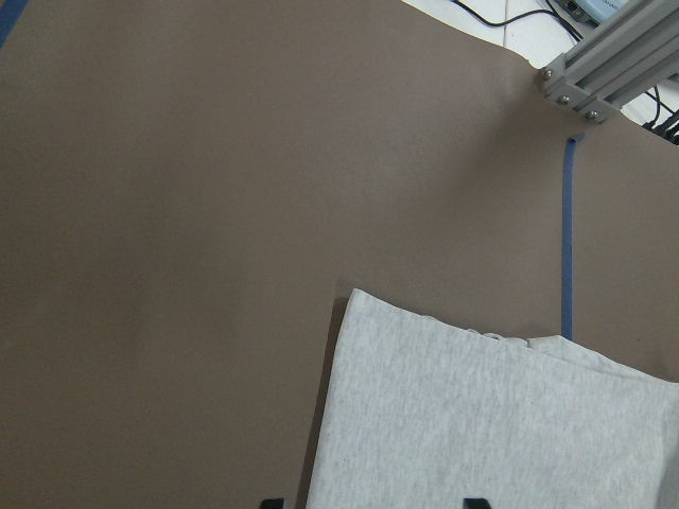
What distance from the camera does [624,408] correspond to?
356 millimetres

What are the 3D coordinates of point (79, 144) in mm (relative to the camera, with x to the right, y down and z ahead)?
(-140, -60, 264)

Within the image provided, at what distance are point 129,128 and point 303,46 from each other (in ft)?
0.446

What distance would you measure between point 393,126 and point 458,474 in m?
0.232

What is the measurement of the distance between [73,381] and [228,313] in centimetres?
7.9

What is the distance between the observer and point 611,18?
36.6 cm

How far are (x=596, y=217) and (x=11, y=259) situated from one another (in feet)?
1.341

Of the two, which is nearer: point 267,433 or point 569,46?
point 267,433

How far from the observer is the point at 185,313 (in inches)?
10.20

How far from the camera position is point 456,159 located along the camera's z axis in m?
0.366

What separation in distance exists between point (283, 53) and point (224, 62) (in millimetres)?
43

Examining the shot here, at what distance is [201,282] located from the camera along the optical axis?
267 mm

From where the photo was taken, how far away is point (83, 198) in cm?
25.7

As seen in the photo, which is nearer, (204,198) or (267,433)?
(267,433)

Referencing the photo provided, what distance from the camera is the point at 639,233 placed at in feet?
1.385

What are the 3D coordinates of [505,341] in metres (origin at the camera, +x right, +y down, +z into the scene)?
(0.111, 0.057, 0.332)

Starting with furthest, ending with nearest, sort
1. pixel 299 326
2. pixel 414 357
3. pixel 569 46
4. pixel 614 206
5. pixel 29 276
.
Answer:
pixel 569 46, pixel 614 206, pixel 414 357, pixel 299 326, pixel 29 276

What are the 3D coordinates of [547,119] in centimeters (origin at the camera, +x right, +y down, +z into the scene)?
(17.6, -11.7, 41.8)

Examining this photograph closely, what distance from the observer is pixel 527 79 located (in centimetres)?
42.3

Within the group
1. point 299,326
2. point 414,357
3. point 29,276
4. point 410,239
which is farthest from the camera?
point 410,239

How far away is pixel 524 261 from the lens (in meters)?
0.362

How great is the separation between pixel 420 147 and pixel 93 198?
8.52 inches

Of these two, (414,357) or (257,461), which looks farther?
(414,357)
